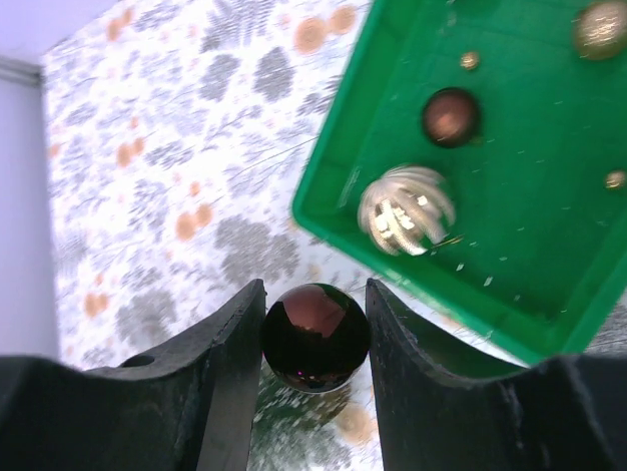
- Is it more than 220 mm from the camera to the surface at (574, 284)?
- yes
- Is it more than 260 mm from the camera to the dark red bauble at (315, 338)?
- no
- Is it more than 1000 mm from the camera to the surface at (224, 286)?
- no
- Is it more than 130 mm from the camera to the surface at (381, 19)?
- yes
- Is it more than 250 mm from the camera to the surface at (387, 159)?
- yes
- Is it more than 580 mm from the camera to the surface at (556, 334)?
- no
